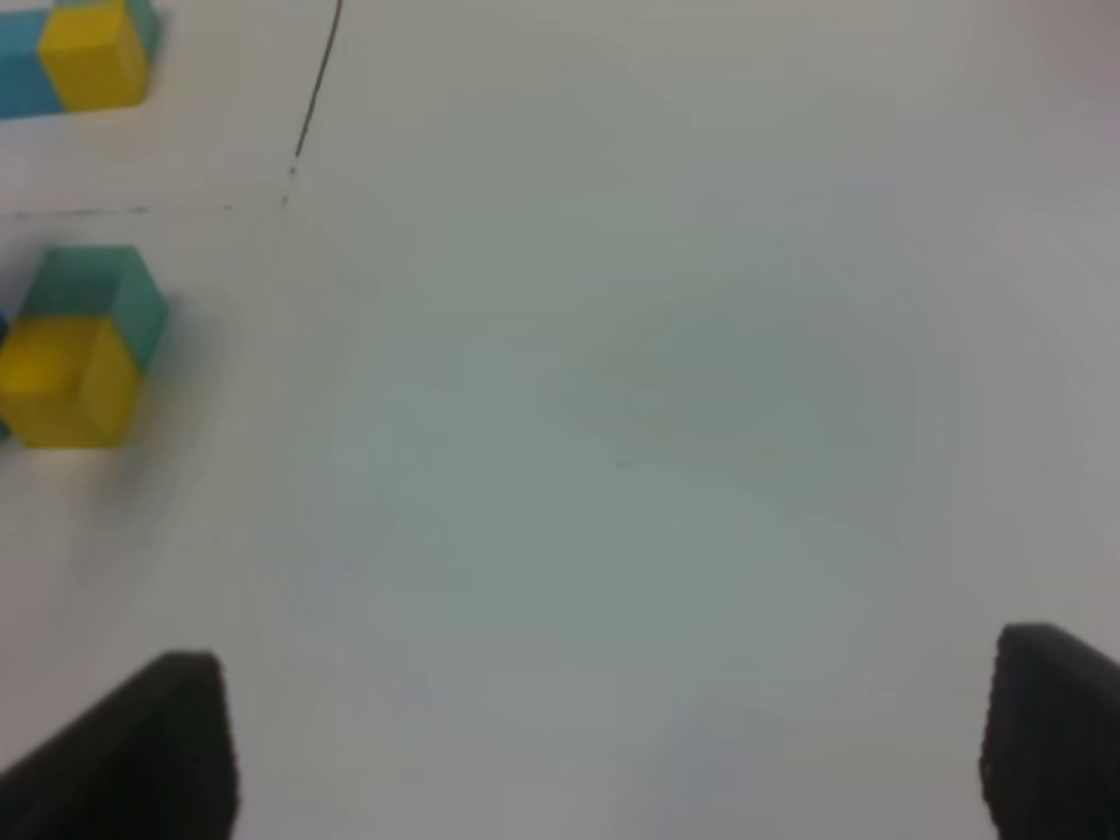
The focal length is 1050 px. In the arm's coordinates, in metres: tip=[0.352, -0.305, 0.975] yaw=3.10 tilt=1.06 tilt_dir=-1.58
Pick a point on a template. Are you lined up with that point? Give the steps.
Template: pixel (86, 51)
Where the gripper would land if lowered vertically: below the image
Error right in the image ≈ -0.211 m
Error up in the image ≈ 0.358 m
Image right, in the arm's axes = (cos(yaw), sin(yaw)) = (cos(3.10), sin(3.10)) = (-0.999, 0.042)
Image up, in the arm's axes = (-sin(yaw), cos(yaw)) = (-0.042, -0.999)
Move = error right × image right + error up × image up = -0.211 × (-0.999, 0.042) + 0.358 × (-0.042, -0.999) = (0.196, -0.367) m
New position = tip + move = (0.352, -0.305) + (0.196, -0.367) = (0.548, -0.672) m
Length of the move = √(0.196² + (-0.367)²) = 0.416 m
Lined up (within 0.02 m)? 0.416 ≥ 0.02, so no
